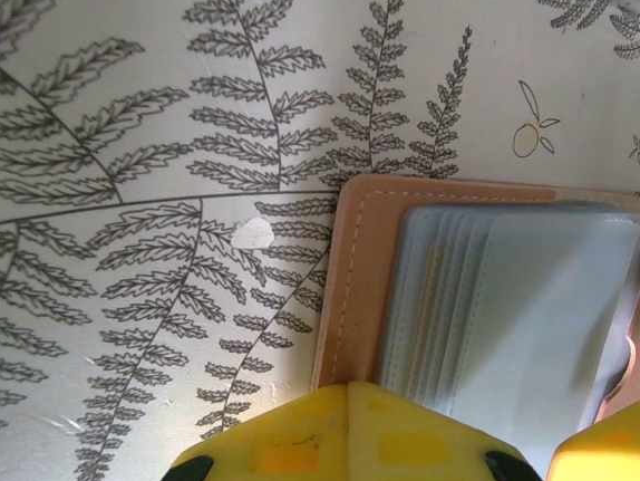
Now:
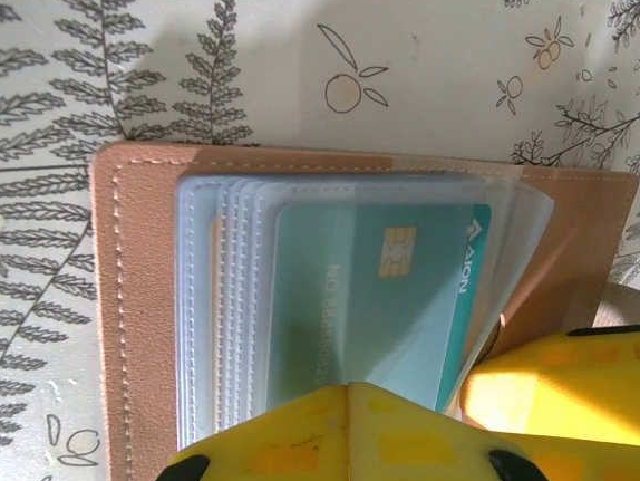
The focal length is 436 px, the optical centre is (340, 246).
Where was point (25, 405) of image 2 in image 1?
[249, 404]
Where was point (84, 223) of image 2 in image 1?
[327, 242]
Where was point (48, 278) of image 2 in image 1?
[292, 290]
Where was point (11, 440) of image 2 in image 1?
hidden
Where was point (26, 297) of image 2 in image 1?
[273, 306]
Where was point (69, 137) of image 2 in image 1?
[334, 167]
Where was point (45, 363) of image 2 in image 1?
[272, 367]
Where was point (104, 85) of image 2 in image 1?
[367, 123]
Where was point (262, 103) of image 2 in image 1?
[470, 145]
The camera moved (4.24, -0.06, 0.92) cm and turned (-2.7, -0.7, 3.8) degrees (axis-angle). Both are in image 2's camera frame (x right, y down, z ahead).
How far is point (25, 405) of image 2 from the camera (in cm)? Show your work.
Match in image 1: (249, 404)
Lens distortion: small
Without the rotation = (249, 404) rotated by (2.7, 0.7, -3.8) degrees = (266, 386)
Parallax in x = 266 - 25 = 241 px
Pixels from centre = 266 - 340 = -74 px
Depth = (focal length × move right - pixels from centre × move ahead) / parallax = (436 × 4.24 - (-74) × 0.92) / 241 = (1848.64 - (-68.08)) / 241 = 1916.72 / 241 = 8.0 cm
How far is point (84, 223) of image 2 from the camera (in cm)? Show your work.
Match in image 1: (327, 242)
Lens distortion: small
Without the rotation = (327, 242) rotated by (2.7, 0.7, -3.8) degrees = (331, 222)
Parallax in x = 331 - 84 = 247 px
Pixels from centre = 331 - 340 = -9 px
Depth = (focal length × move right - pixels from centre × move ahead) / parallax = (436 × 4.24 - (-9) × 0.92) / 247 = (1848.64 - (-8.28)) / 247 = 1856.92 / 247 = 7.5 cm
